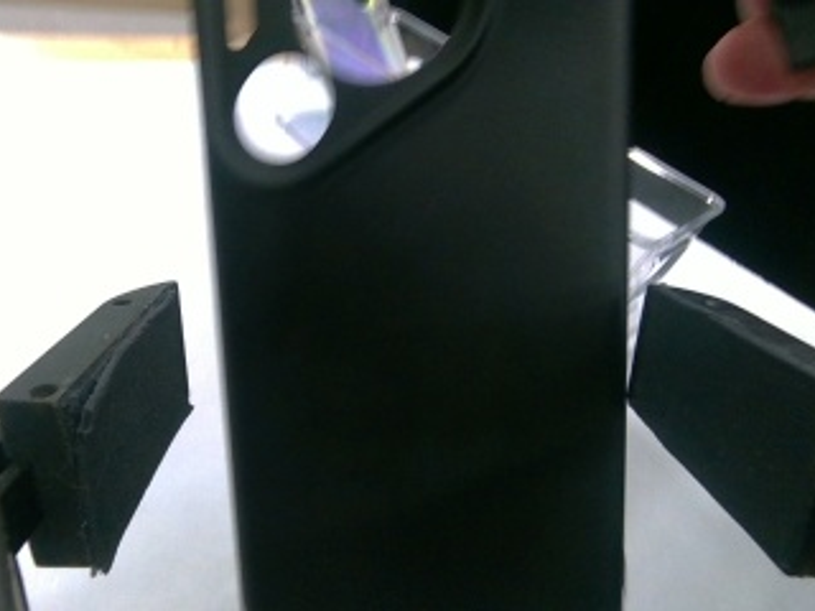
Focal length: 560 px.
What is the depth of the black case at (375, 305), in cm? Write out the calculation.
Physical size ≈ 6.7 cm
Edge pixels: (220, 305), (625, 305)
Apparent size = 625 − 220 = 405 px
Depth = focal length × physical size ÷ apparent size = 560 × 6.7 ÷ 405 = 9.3 cm
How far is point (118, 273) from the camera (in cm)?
23.8
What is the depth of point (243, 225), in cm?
9.4
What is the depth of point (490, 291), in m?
0.088
